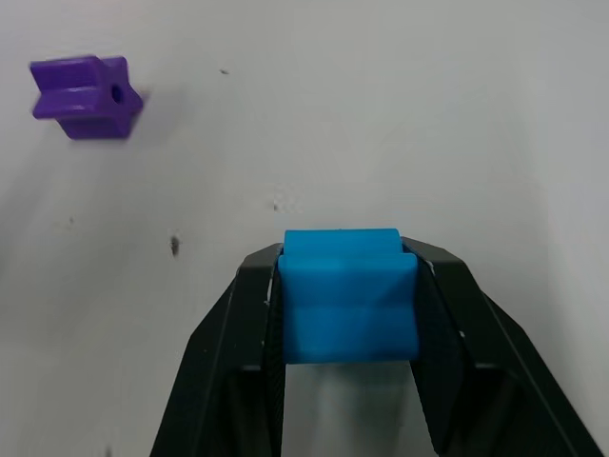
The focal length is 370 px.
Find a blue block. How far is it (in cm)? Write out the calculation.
Location: (347, 289)
Opposite edges: (347, 231), (350, 361)
Size in the image = sqrt((350 - 347)^2 + (361 - 231)^2) = 130 px
True size: about 3.0 cm
Depth = focal length * true size / size in the image = 370 * 3.0 / 130 = 8.5 cm
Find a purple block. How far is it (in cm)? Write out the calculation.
Location: (88, 92)
Opposite edges: (85, 56), (88, 138)
Size in the image = sqrt((88 - 85)^2 + (138 - 56)^2) = 82 px
True size: about 3.3 cm
Depth = focal length * true size / size in the image = 370 * 3.3 / 82 = 14.9 cm
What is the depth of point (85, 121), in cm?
15.2
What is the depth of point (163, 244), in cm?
12.4
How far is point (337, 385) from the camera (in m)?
0.091
